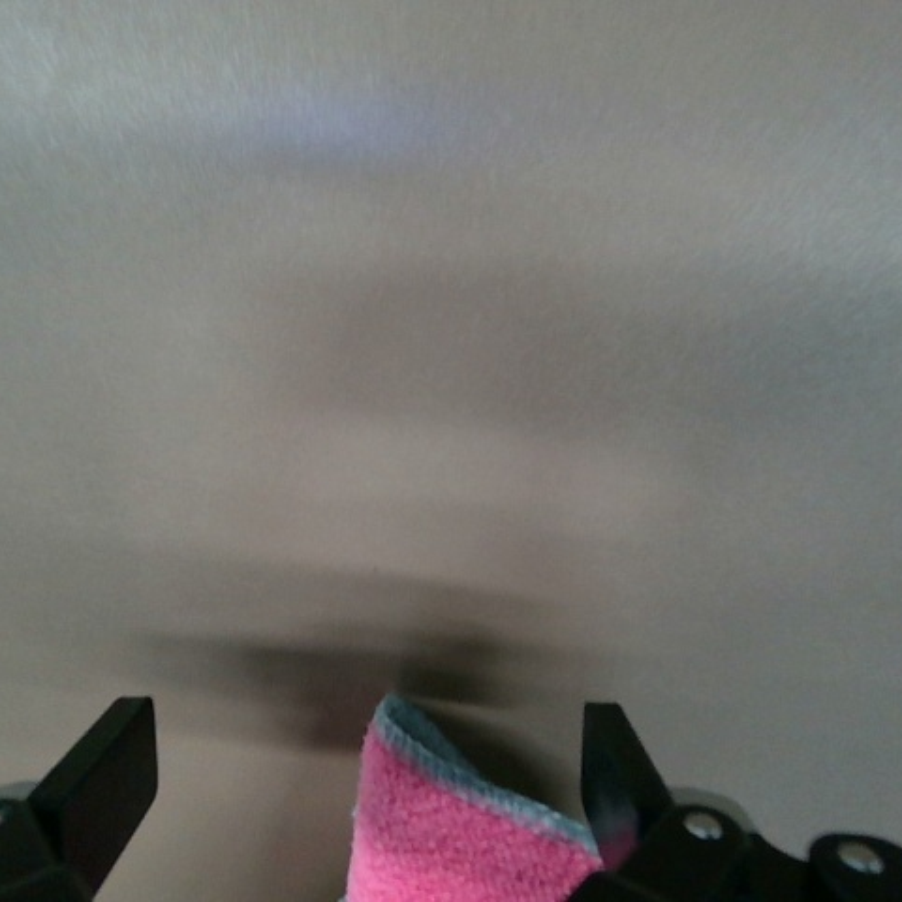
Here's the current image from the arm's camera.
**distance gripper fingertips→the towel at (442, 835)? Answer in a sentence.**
The towel at (442, 835) is 2.8cm away.

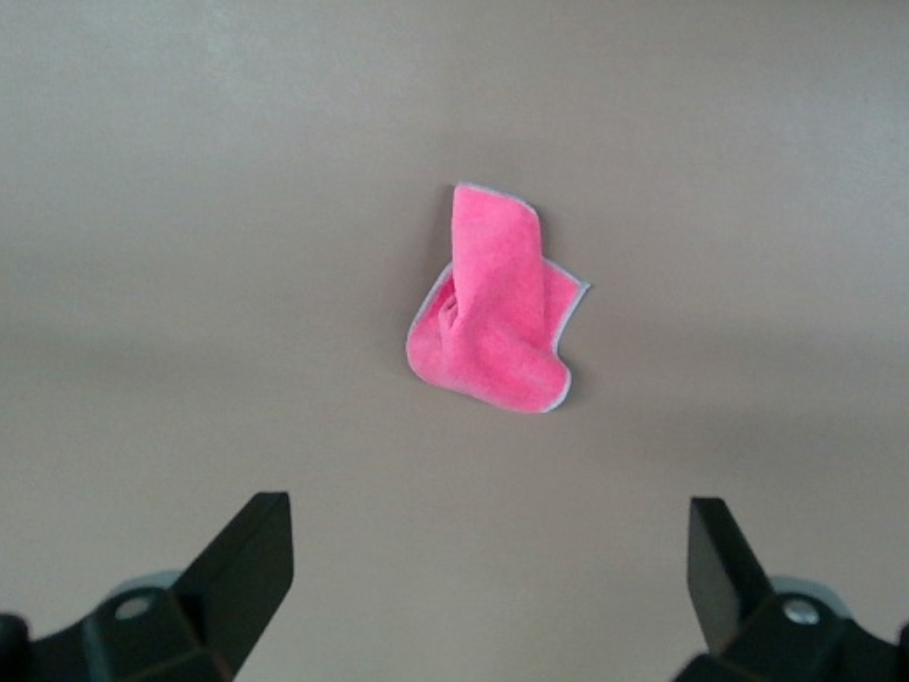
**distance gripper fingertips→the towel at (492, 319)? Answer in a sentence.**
The towel at (492, 319) is 38.4cm away.

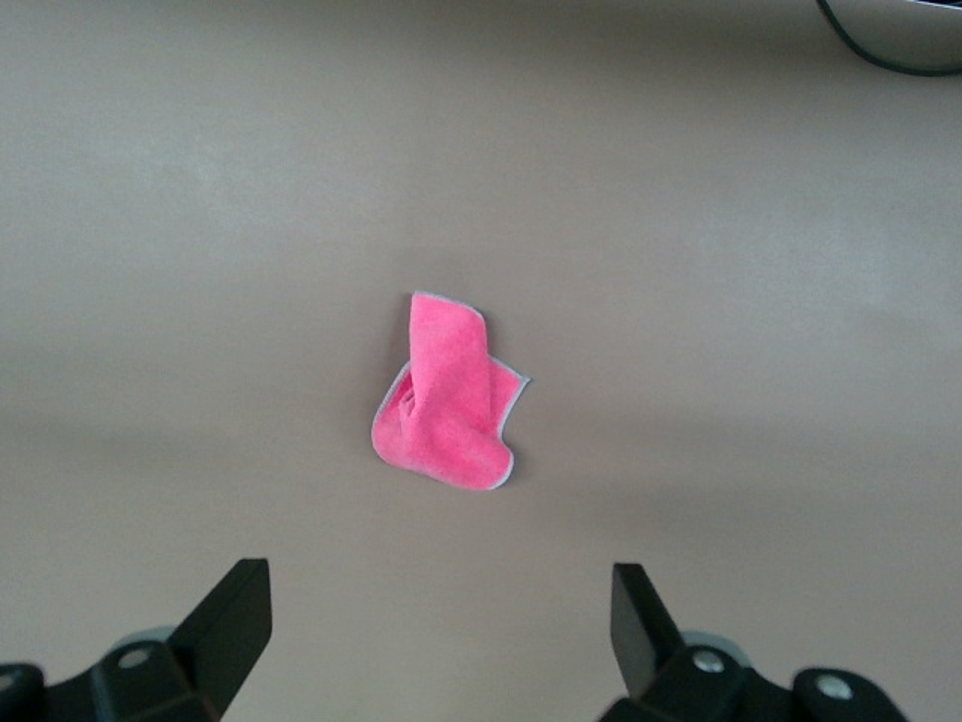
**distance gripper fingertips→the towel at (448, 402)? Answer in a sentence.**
The towel at (448, 402) is 38.2cm away.

